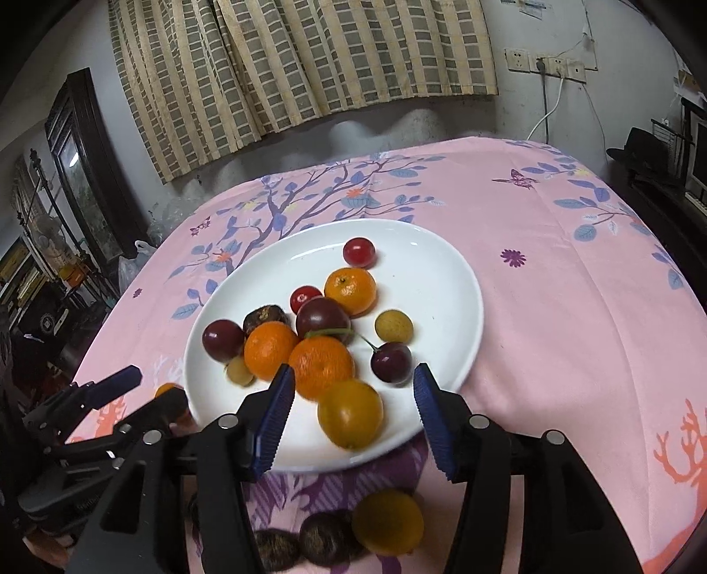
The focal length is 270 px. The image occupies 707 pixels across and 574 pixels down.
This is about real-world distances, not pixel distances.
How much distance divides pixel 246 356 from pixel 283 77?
0.858m

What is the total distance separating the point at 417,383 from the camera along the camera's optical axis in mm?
111

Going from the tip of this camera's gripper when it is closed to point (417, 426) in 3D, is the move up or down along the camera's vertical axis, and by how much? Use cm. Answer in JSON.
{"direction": "down", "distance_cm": 2.8}

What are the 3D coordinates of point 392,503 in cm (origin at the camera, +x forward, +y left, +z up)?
(10.6, -1.8, -10.0)

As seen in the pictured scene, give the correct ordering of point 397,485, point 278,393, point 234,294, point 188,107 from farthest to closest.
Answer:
point 188,107
point 234,294
point 397,485
point 278,393

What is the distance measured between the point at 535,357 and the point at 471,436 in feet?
0.432

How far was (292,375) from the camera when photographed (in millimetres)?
108

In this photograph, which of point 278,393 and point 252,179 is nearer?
point 278,393

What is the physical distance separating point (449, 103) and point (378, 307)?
2.902 feet

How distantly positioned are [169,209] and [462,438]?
52.73 inches

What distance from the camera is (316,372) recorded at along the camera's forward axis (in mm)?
162

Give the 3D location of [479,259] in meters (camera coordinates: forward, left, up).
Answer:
(0.246, -0.122, 0.040)

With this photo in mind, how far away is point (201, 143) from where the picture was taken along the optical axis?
868 millimetres

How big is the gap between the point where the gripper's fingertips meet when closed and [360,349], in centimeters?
7.9

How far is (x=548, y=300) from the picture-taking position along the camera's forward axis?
0.189m

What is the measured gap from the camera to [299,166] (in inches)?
38.00

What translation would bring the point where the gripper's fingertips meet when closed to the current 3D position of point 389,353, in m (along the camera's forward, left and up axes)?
(0.035, -0.020, 0.004)

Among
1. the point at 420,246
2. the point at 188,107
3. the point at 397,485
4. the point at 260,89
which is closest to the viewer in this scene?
the point at 397,485

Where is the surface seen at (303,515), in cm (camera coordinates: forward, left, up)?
(13.1, 3.3, -13.6)

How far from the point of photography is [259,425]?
0.072m

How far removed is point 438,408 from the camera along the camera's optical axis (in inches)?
3.32

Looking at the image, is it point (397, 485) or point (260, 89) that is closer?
point (397, 485)

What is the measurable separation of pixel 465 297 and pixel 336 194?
298mm

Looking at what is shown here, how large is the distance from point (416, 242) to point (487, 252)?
7.6 centimetres

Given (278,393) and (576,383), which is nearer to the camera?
(278,393)

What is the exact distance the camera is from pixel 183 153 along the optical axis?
2.786 feet

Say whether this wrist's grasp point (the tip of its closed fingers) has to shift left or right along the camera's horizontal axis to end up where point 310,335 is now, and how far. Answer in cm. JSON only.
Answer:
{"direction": "left", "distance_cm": 3.1}
